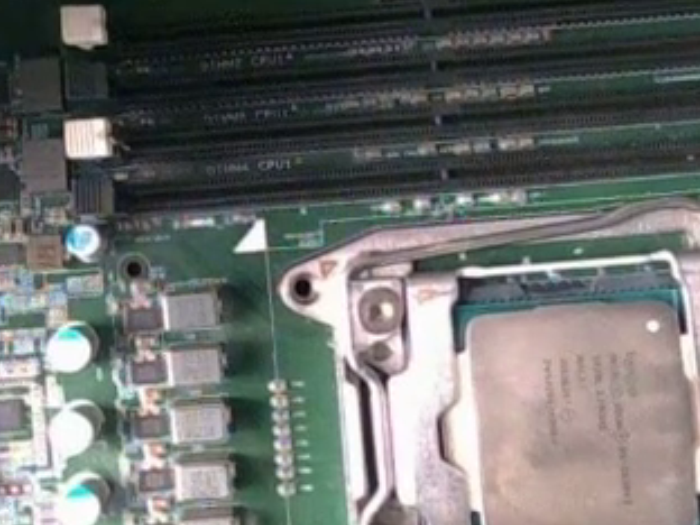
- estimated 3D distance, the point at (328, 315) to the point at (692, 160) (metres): 0.075
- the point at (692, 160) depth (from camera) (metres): 0.178
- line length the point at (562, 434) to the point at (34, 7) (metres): 0.127
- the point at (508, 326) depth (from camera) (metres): 0.167
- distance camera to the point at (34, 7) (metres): 0.164
